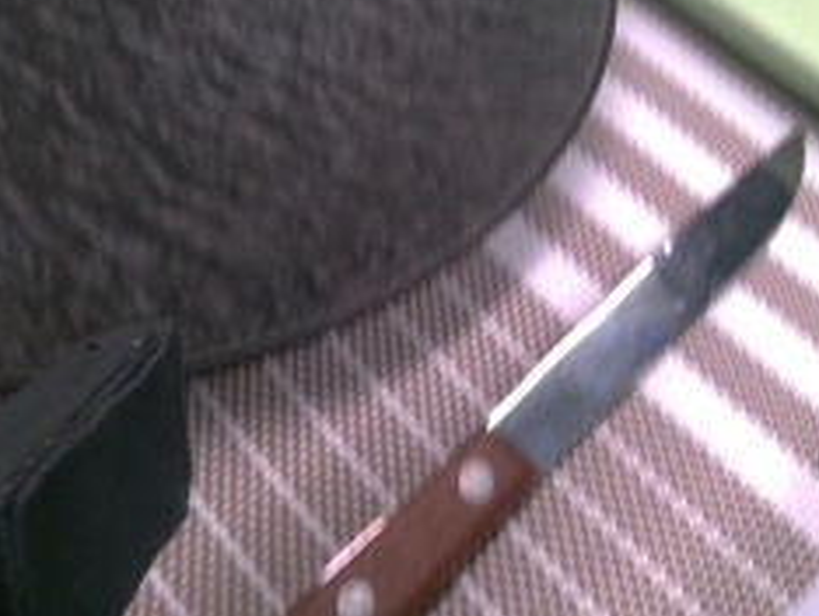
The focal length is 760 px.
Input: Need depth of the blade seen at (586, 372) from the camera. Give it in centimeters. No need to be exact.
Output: Around 15 centimeters.
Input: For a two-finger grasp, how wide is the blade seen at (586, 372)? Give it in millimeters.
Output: Around 15 millimeters.
